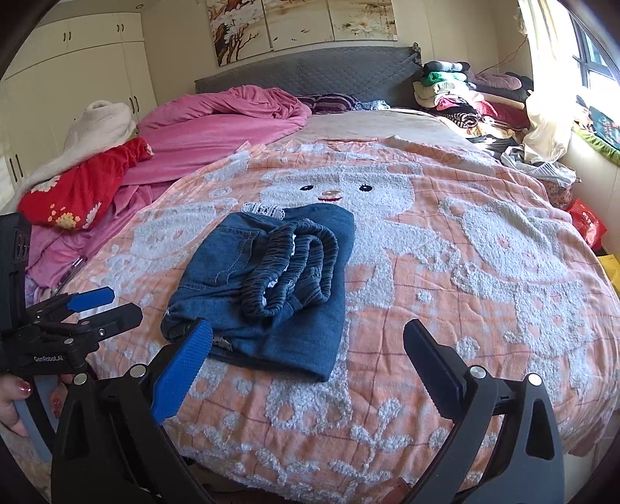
<question>At what distance from the camera does the pants at pixel (267, 279) appear?
A) 0.193 m
B) 0.118 m</question>
<answer>A) 0.193 m</answer>
<question>Estimate how far from the lens point (284, 61) is.
A) 6.464 m
B) 4.066 m
C) 1.609 m
D) 2.558 m</question>
<answer>C) 1.609 m</answer>
<question>How far into the scene is point (446, 271), counting from the camera?
A) 0.933 m
B) 1.845 m
C) 0.239 m
D) 0.472 m</question>
<answer>C) 0.239 m</answer>
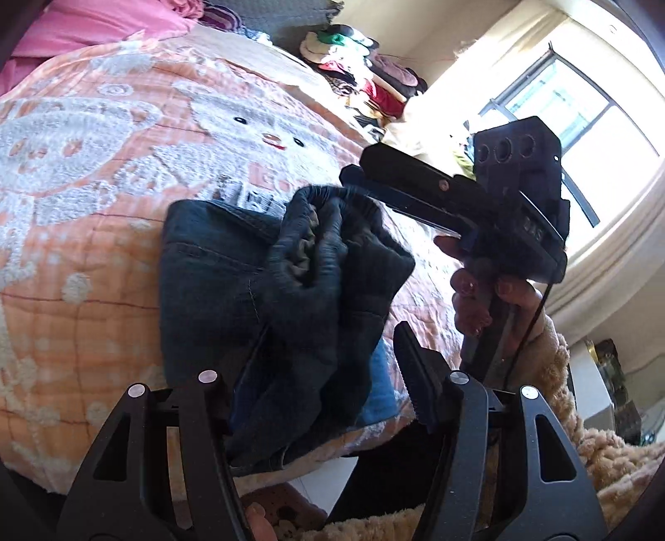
<question>At what distance from the camera does point (518, 142) appear?
A) 0.219 m
B) 0.133 m</question>
<answer>B) 0.133 m</answer>
<question>Estimate how far from the lens point (415, 101) is.
A) 2.595 m
B) 6.304 m
C) 1.665 m
D) 4.045 m</question>
<answer>C) 1.665 m</answer>
<question>How far into the scene is point (233, 142), counting from the camera?
A) 0.297 m
B) 0.508 m</question>
<answer>A) 0.297 m</answer>
